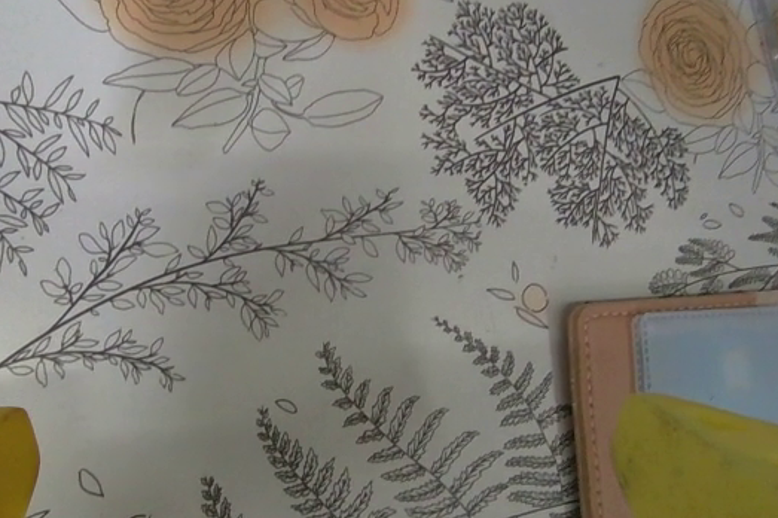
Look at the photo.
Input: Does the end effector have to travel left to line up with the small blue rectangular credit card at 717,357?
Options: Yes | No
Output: No
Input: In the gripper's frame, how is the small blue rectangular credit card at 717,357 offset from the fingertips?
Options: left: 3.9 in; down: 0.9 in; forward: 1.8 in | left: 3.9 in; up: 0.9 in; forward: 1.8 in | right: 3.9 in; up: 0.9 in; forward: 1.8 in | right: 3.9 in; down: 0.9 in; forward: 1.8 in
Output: right: 3.9 in; down: 0.9 in; forward: 1.8 in
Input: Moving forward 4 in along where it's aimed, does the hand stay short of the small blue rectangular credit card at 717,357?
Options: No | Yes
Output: No
